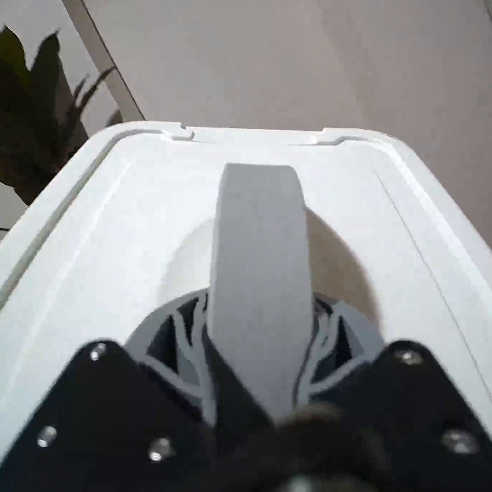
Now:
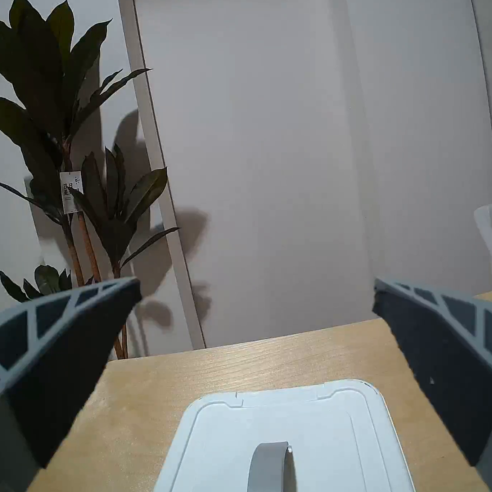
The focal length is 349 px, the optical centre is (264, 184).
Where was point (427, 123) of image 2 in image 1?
[424, 37]
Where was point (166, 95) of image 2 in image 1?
[144, 83]
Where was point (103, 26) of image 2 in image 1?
[53, 38]
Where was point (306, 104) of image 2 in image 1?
[290, 50]
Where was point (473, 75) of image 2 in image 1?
out of view
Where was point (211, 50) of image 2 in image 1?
[175, 21]
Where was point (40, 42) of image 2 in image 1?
out of view
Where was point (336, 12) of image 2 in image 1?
out of view
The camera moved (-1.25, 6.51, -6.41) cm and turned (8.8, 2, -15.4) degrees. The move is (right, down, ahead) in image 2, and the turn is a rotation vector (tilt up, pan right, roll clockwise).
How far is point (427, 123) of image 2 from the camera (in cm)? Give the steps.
Same point in image 1: (424, 37)
Lens distortion: too large to triangulate
Estimated depth ~ 130.2 cm
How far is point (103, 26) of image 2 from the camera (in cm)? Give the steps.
Same point in image 1: (53, 38)
Lens distortion: too large to triangulate
Estimated depth ~ 95.3 cm
